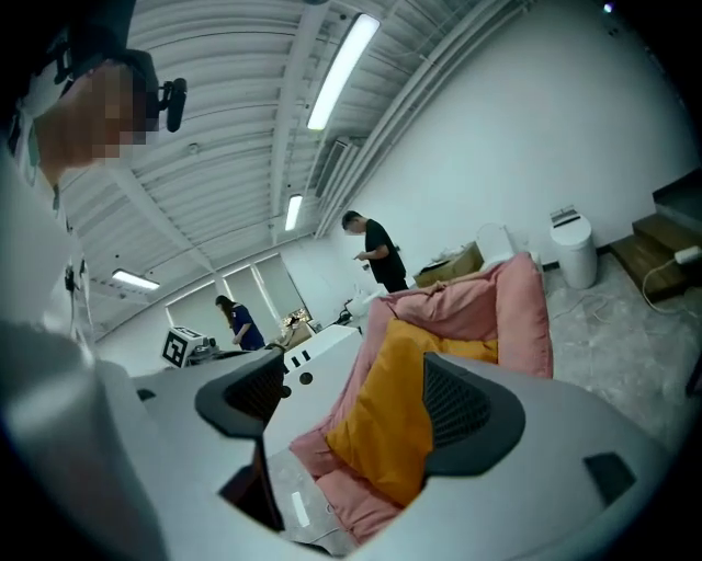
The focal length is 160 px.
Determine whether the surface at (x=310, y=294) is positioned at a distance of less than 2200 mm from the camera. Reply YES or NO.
NO
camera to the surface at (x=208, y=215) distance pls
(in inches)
About 82.4 in from the camera.
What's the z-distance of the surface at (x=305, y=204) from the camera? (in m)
That's 3.375 m.
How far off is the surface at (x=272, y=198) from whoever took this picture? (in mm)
That's 2539 mm.
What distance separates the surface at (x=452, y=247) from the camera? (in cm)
It's roughly 217.8 cm from the lens.
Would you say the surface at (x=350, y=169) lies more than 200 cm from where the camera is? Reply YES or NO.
YES
